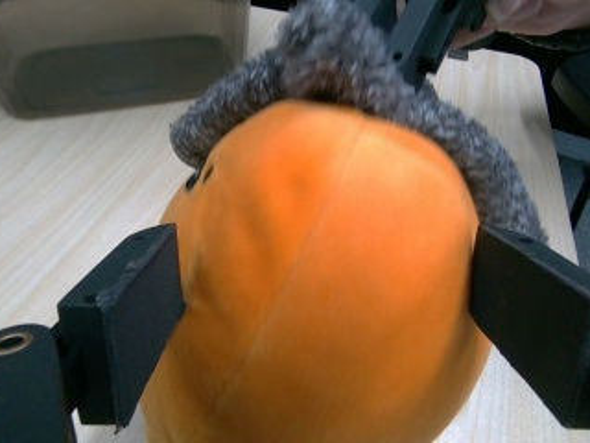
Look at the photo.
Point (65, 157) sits 0.28 metres from the camera.
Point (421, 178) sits 0.10 metres from the camera.
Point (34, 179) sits 0.27 metres from the camera.
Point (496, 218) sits 0.13 metres from the camera.
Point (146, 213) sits 0.25 metres from the camera.
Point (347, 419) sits 0.09 metres from the camera.
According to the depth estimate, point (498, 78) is 0.40 metres from the camera.
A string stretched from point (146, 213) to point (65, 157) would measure 0.09 metres.
